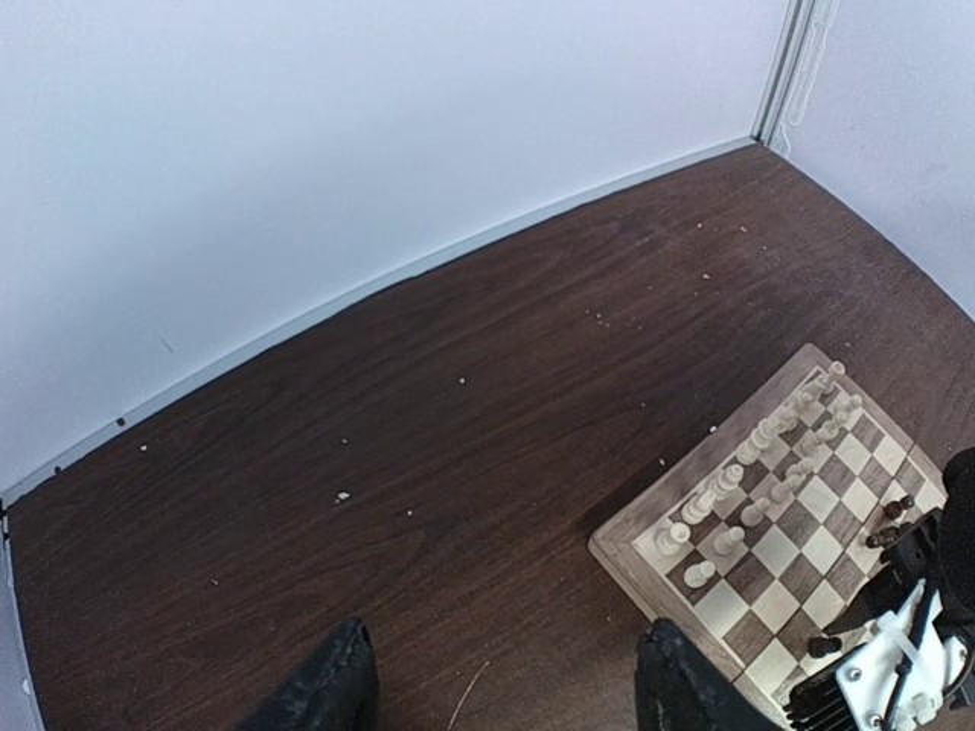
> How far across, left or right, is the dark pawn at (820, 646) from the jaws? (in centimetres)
Looks like 21.7 centimetres to the right.
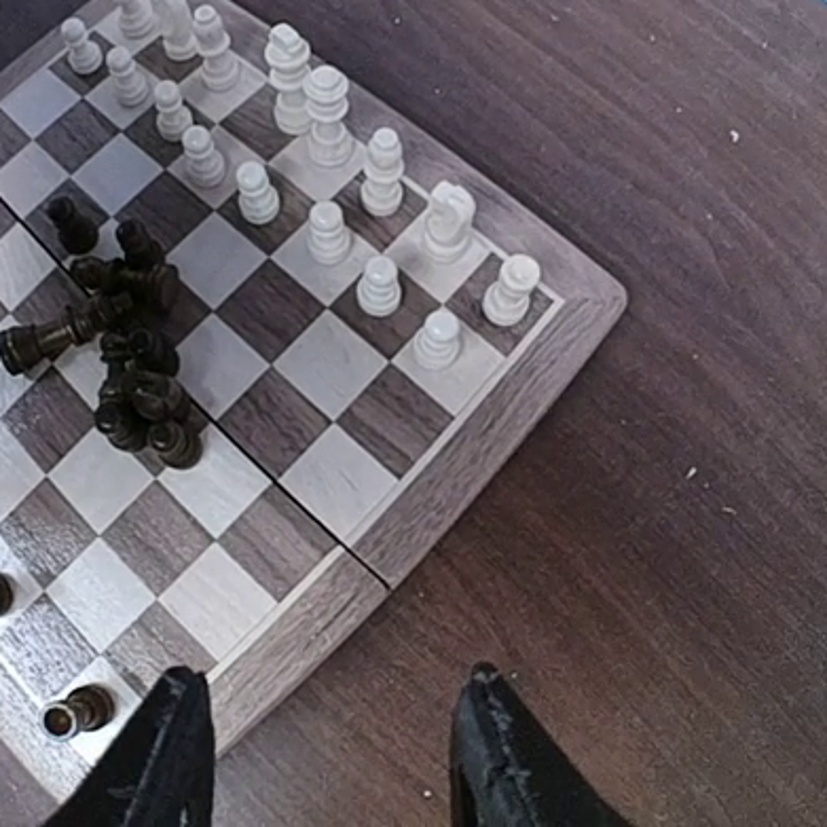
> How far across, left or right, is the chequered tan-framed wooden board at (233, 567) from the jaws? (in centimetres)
Looks like 3.1 centimetres to the left.
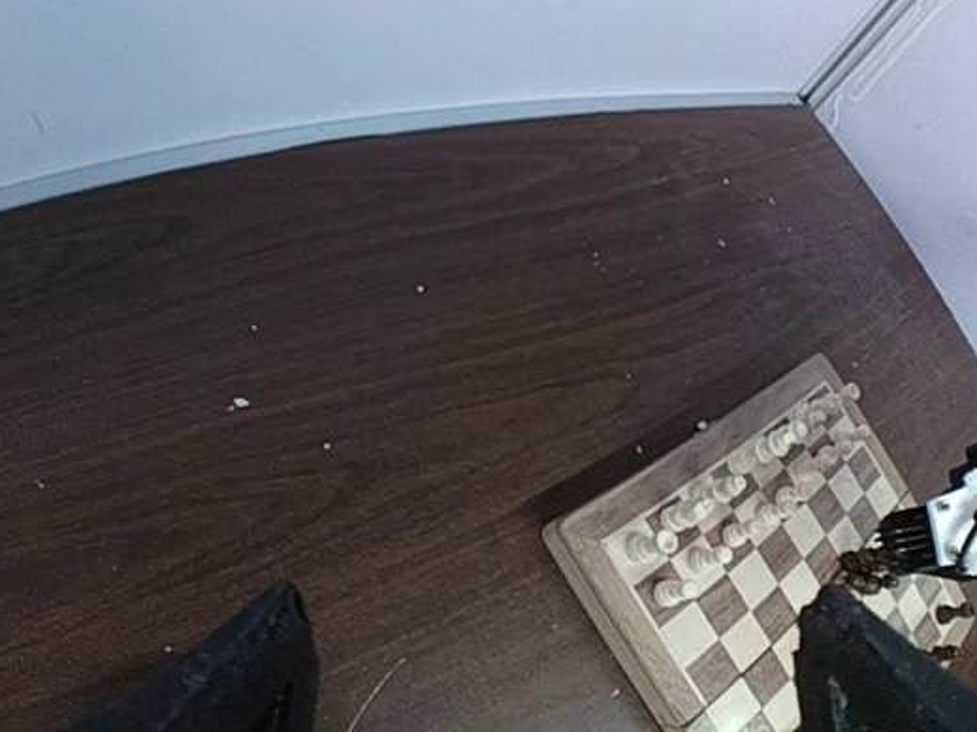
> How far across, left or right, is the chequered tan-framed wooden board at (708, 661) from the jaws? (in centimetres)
Looks like 9.0 centimetres to the right.
